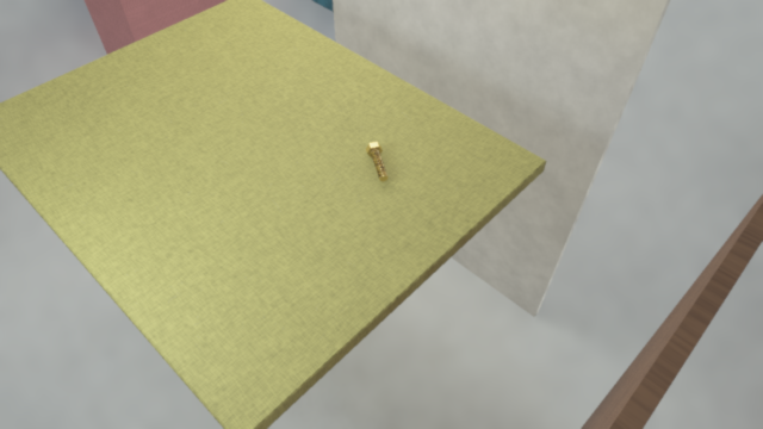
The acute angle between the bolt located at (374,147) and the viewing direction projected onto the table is 14°.
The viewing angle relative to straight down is 40°.
